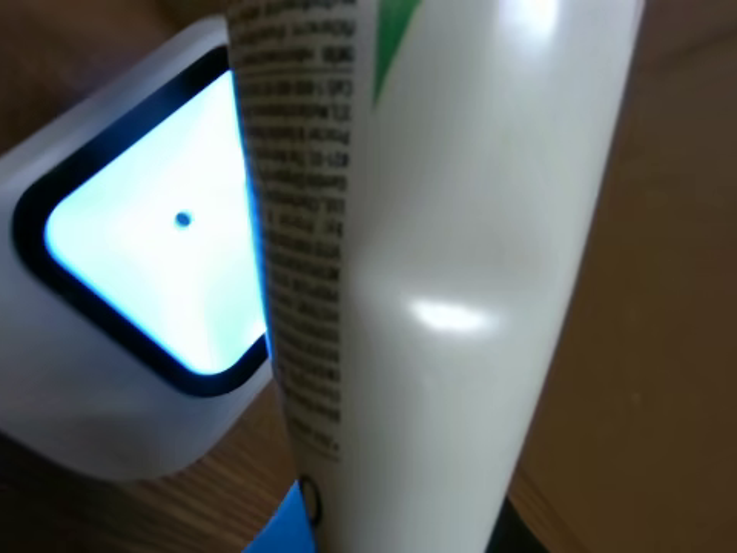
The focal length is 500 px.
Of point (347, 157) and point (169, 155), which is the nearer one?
point (347, 157)

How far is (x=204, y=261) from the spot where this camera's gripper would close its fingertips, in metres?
0.086

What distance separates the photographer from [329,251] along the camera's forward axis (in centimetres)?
6.7

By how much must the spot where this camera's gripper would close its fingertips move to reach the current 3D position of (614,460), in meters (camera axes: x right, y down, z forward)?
(0.170, 0.096, 0.249)

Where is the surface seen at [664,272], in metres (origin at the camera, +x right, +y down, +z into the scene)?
(0.143, -0.002, 0.233)

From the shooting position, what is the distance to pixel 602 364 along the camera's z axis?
29.0 centimetres

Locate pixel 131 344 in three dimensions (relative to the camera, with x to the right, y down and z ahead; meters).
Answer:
(-0.065, 0.019, 0.140)

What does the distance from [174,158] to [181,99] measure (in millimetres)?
17

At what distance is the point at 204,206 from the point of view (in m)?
0.151

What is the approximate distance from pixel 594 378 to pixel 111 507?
0.261m

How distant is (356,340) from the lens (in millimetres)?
67

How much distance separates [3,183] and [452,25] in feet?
0.383

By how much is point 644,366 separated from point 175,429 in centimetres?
25.1

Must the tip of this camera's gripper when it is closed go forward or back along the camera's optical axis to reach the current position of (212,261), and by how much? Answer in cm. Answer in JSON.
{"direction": "forward", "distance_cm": 5.7}

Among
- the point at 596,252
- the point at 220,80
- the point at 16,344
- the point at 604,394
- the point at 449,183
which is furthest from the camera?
the point at 604,394

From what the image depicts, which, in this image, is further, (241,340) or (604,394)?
(604,394)

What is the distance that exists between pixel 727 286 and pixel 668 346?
5.1cm

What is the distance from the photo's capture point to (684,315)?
245mm

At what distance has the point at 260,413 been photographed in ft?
0.764

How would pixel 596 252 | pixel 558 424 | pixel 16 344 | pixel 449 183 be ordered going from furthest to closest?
pixel 558 424 > pixel 596 252 > pixel 16 344 > pixel 449 183

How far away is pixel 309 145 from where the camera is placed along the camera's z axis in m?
0.065

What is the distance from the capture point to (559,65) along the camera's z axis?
0.061 meters

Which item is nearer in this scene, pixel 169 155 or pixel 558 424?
pixel 169 155

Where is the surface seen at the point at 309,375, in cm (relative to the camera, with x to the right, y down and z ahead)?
(-0.8, 1.4, 7.2)

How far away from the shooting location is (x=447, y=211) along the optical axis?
2.52 inches

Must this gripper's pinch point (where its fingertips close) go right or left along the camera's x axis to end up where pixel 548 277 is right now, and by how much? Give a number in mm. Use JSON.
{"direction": "right", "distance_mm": 21}

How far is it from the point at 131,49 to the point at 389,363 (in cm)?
21.8
